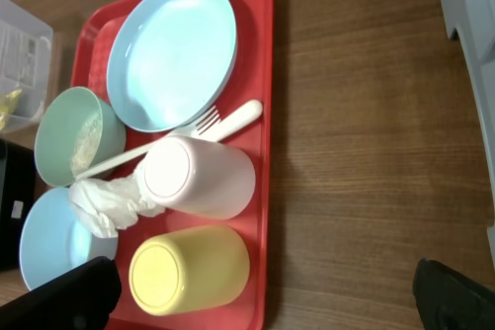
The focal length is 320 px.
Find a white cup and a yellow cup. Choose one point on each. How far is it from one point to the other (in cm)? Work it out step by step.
White cup: at (196, 180), depth ≈ 24.1 cm
Yellow cup: at (189, 269), depth ≈ 23.0 cm
Offset in the image plane ≈ 6.3 cm
Depth offset = 24.1 − 23.0 = 1.1 cm
Distance = √(offset in the image plane² + depth offset²) = √(6.3² + 1.1²) = 6.4 cm
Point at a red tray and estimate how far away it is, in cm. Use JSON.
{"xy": [233, 319], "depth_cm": 29.1}
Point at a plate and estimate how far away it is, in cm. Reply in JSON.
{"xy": [174, 48], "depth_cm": 38.5}
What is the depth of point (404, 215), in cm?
25.3
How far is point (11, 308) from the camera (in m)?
0.060
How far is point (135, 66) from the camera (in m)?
0.406
